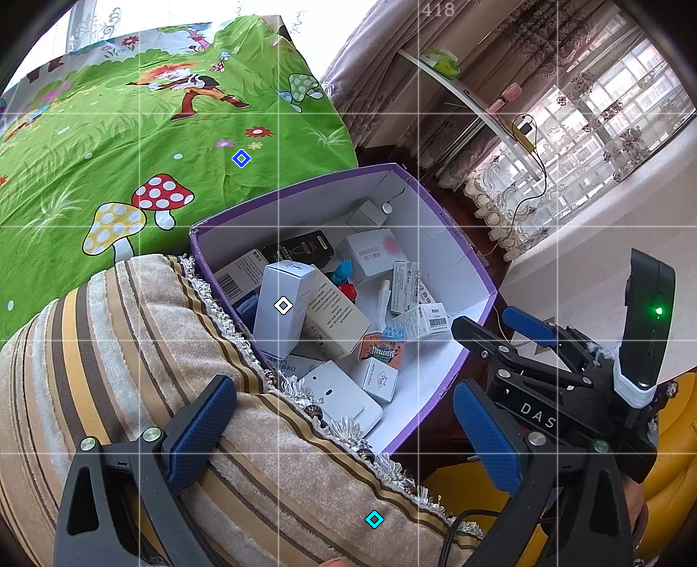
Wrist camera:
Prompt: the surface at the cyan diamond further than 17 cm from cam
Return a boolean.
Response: false

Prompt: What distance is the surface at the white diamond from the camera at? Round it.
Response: 23 cm

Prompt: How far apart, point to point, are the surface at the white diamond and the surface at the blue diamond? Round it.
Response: 17 cm

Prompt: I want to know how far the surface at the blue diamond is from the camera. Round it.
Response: 25 cm

